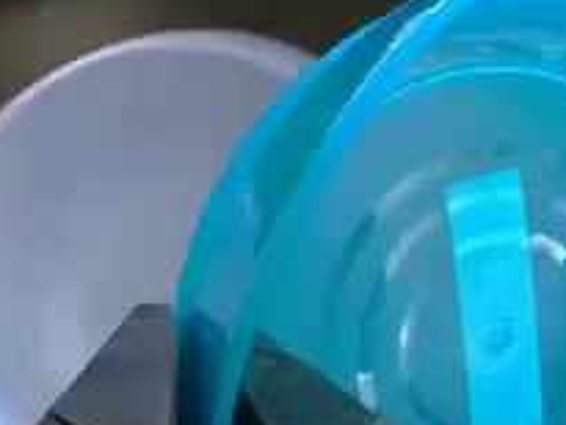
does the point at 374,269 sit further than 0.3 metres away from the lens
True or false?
false
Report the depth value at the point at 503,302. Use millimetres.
It's roughly 149 millimetres from the lens.
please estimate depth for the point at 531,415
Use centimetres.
15.3 centimetres from the camera.
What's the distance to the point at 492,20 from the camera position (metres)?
Its depth is about 0.136 metres.
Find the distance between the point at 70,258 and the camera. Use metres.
The depth is 0.313 metres.
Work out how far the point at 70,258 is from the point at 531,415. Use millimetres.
My estimate is 197 millimetres.
